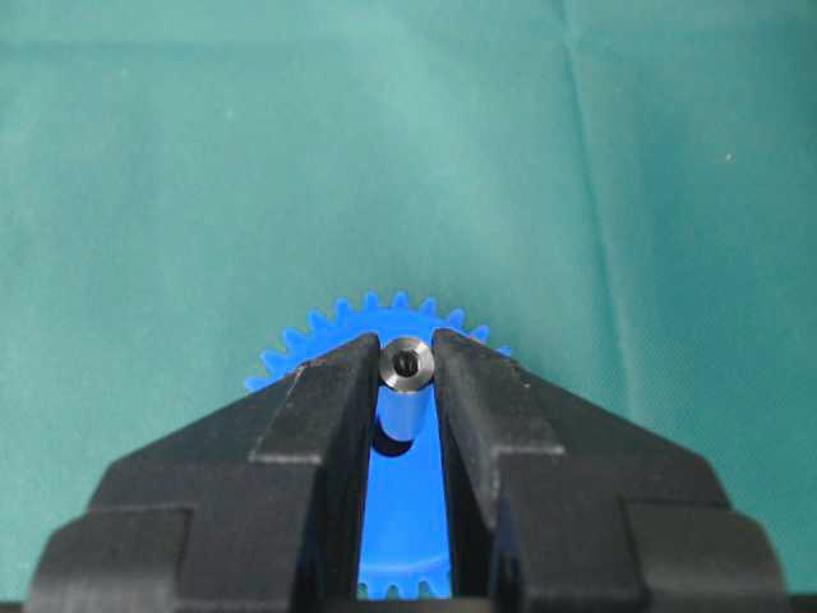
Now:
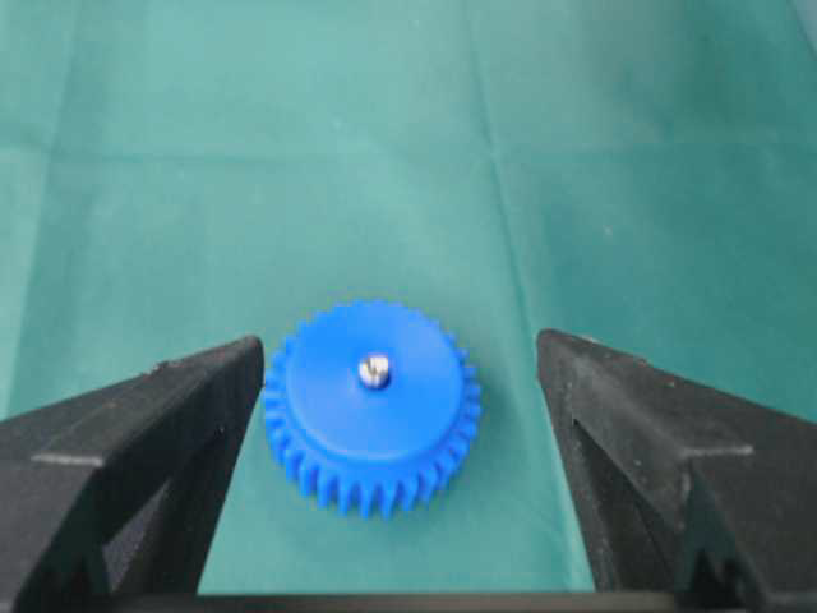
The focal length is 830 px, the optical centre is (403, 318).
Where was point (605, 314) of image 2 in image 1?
[721, 288]
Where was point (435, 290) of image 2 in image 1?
[481, 254]
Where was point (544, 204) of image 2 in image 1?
[639, 116]
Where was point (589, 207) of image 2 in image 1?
[703, 119]
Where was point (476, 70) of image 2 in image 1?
out of view
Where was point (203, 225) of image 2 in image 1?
[151, 155]
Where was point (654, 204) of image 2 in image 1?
[797, 113]
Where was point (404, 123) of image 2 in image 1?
out of view
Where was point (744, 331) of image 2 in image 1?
out of view
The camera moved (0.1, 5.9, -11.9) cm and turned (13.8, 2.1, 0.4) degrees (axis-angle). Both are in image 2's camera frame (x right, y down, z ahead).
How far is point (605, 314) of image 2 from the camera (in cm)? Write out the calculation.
Match in image 1: (721, 288)
Lens distortion: small
With the camera's turn undone = (721, 288) rotated by (-13.8, -2.1, -0.4) degrees = (693, 487)
Parallax in y = 487 − 314 = 173 px
Pixels from centre = 487 − 318 = 169 px
Depth = (focal length × move down − pixels from centre × move ahead) / parallax = (830 × 5.9 − 169 × (-11.9)) / 173 = (4897 − (-2011.1)) / 173 = 6908.1 / 173 = 39.9 cm
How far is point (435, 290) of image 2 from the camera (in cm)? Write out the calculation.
Match in image 1: (481, 254)
Lens distortion: small
With the camera's turn undone = (481, 254) rotated by (-13.8, -2.1, -0.4) degrees = (451, 455)
Parallax in y = 455 − 290 = 165 px
Pixels from centre = 455 − 318 = 137 px
Depth = (focal length × move down − pixels from centre × move ahead) / parallax = (830 × 5.9 − 137 × (-11.9)) / 165 = (4897 − (-1630.3)) / 165 = 6527.3 / 165 = 39.6 cm
